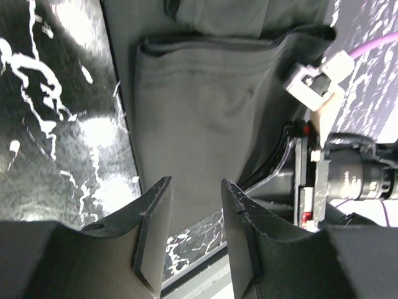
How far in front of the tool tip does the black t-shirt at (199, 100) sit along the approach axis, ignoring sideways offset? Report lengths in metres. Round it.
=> 0.08 meters.
